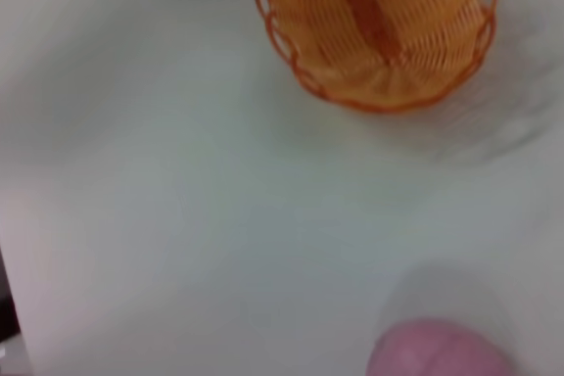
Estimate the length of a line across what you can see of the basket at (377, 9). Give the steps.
True size: about 15.2 cm
Opposite edges: (258, 9), (494, 9)
Apparent size = 494 - 258 = 236 px
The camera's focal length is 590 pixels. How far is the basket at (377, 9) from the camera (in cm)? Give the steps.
Depth = focal length * true size / apparent size = 590 * 15.2 / 236 = 38.0 cm
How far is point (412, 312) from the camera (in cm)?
29.7
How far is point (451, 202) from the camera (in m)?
0.315
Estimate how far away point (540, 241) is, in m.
0.297
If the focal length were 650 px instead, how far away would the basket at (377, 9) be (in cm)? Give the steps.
Depth = focal length * true size / apparent size = 650 * 15.2 / 236 = 41.9 cm
